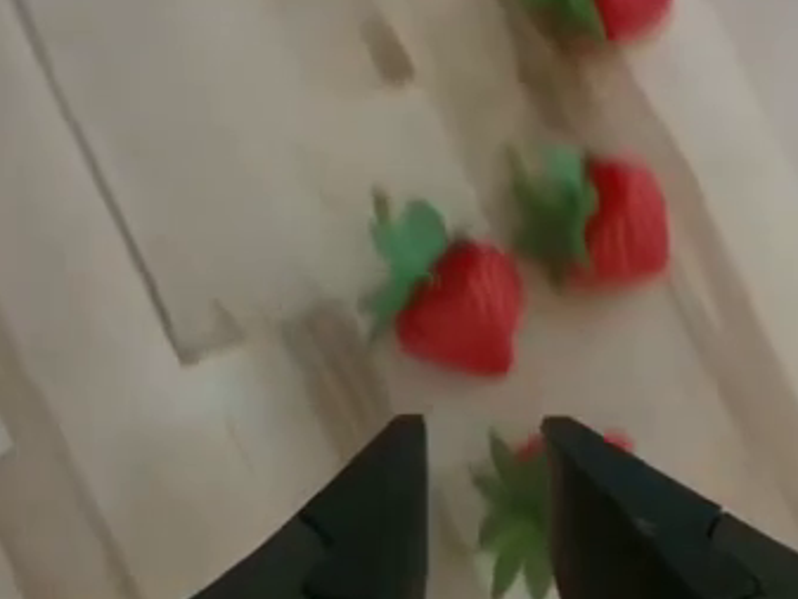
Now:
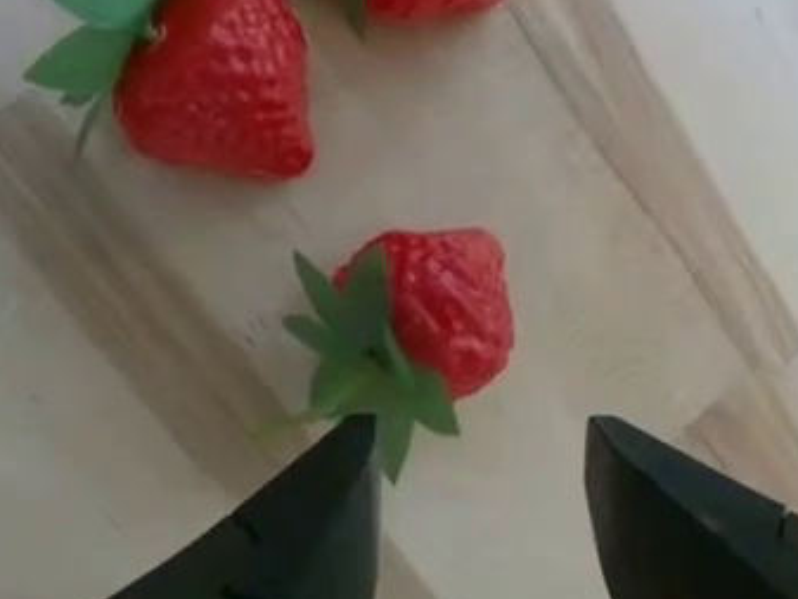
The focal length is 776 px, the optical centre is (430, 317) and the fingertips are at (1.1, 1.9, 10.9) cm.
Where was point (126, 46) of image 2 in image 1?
[413, 283]
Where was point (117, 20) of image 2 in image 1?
[411, 267]
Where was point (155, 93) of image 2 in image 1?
[423, 314]
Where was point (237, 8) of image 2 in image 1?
[487, 272]
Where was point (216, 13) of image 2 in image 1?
[473, 273]
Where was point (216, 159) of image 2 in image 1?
[451, 360]
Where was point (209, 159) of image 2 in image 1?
[446, 360]
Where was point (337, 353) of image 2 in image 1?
[505, 505]
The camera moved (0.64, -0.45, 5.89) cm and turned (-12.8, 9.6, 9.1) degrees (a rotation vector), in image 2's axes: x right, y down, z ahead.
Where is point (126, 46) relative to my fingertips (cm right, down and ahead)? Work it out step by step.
Same point in image 1: (413, 283)
Lens distortion: small
Corrected for the turn = (413, 283) rotated by (12.8, -9.6, -9.1) degrees = (258, 117)
Shift in x = 258 - 126 = 132 px
Pixels from centre = 258 - 430 = -172 px
Depth = (focal length * move right - pixels from centre * move ahead) / shift = (776 * 0.64 - (-172) * 5.89) / 132 = (496.64 - (-1013.08)) / 132 = 1509.72 / 132 = 11.4 cm
Right of the camera = (x - centre x) * depth / focal length = (126 - 430) * 11.4 / 776 = -4.5 cm
Down from the camera = (y - centre y) * depth / focal length = (46 - 317) * 11.4 / 776 = -4.0 cm
From the fingertips = (right, down, depth) - fingertips = (-4.5, -4.0, 11.4) - (1.1, 1.9, 10.9) = (-5.6, -5.9, 0.5) cm
Would the fingertips close on that exact spot? no
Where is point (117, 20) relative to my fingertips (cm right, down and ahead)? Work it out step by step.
Same point in image 1: (411, 267)
Lens distortion: small
Corrected for the turn = (411, 267) rotated by (12.8, -9.6, -9.1) degrees = (253, 100)
Shift in x = 253 - 117 = 136 px
Pixels from centre = 253 - 430 = -177 px
Depth = (focal length * move right - pixels from centre * move ahead) / shift = (776 * 0.64 - (-177) * 5.89) / 136 = (496.64 - (-1042.53)) / 136 = 1539.17 / 136 = 11.3 cm
Right of the camera = (x - centre x) * depth / focal length = (117 - 430) * 11.3 / 776 = -4.6 cm
Down from the camera = (y - centre y) * depth / focal length = (20 - 317) * 11.3 / 776 = -4.3 cm
From the fingertips = (right, down, depth) - fingertips = (-4.6, -4.3, 11.3) - (1.1, 1.9, 10.9) = (-5.7, -6.2, 0.4) cm
Would the fingertips close on that exact spot? no
